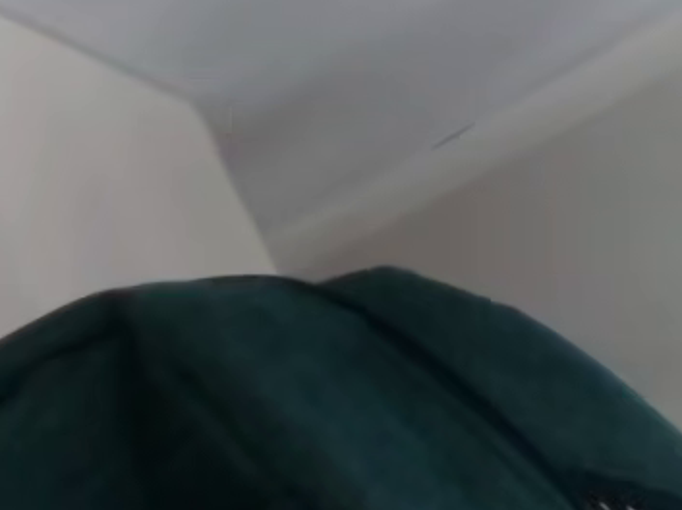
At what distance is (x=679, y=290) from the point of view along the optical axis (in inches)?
65.46

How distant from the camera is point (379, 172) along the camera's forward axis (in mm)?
1392

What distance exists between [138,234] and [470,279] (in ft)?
3.613

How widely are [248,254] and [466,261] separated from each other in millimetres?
915

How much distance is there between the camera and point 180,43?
75.8cm

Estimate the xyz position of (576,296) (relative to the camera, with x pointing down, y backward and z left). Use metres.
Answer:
(0.058, -1.682, -0.326)

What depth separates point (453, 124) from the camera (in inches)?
52.32

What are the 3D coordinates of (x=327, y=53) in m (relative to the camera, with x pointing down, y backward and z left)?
(-0.156, -0.909, 0.010)

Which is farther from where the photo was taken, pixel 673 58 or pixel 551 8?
pixel 673 58

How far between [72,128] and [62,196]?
0.210 ft

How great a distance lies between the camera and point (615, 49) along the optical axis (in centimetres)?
135.2

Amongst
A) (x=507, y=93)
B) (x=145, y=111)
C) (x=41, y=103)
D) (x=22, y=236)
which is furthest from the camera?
(x=507, y=93)

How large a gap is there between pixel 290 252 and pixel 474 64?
21.70 inches

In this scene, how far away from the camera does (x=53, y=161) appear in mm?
584

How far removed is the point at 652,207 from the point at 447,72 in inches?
25.11

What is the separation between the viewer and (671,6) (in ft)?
4.187

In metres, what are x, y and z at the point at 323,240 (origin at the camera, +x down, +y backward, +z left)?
(-0.020, -1.631, 0.024)

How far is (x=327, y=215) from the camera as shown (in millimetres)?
1488

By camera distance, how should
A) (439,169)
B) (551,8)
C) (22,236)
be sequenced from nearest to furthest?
(22,236)
(551,8)
(439,169)

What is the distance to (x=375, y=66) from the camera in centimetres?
99.6

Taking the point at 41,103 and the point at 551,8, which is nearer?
the point at 41,103

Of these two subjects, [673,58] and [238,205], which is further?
[673,58]

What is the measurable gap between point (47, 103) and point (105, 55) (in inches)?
4.45
